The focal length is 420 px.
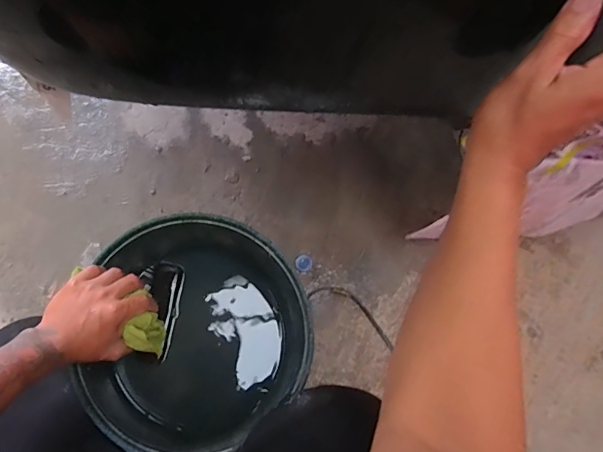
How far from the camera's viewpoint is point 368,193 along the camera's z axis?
98.3 centimetres

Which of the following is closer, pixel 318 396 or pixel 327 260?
pixel 318 396

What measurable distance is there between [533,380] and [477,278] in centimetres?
72.1

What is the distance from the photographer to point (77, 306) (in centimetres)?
44.7

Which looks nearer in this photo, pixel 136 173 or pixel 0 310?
pixel 0 310

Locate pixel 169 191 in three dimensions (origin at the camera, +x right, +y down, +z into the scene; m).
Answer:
(-0.292, -0.075, 0.886)

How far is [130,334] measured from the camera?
18.51 inches

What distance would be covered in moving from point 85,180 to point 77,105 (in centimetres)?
19.7

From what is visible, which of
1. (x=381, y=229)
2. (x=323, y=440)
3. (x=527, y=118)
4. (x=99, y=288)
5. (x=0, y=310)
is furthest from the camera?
(x=381, y=229)

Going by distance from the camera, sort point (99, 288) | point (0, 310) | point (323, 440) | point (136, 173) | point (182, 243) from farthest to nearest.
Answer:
point (136, 173) → point (0, 310) → point (182, 243) → point (99, 288) → point (323, 440)

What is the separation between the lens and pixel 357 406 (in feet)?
1.337

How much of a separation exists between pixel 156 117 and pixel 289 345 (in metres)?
0.628

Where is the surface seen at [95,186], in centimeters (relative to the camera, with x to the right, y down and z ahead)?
(-45.1, -8.7, 86.1)

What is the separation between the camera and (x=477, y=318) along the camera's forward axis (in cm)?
29.4

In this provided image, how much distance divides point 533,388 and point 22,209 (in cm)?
109.5

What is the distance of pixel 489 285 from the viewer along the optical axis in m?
0.310

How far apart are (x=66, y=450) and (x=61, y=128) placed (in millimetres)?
717

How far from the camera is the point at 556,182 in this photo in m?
0.642

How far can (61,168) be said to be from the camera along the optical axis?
0.851 meters

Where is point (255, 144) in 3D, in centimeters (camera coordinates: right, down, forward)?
(-11.0, -18.7, 96.0)

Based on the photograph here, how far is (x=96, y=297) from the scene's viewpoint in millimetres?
457

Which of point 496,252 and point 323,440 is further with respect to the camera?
point 323,440

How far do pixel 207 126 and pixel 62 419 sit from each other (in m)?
0.686
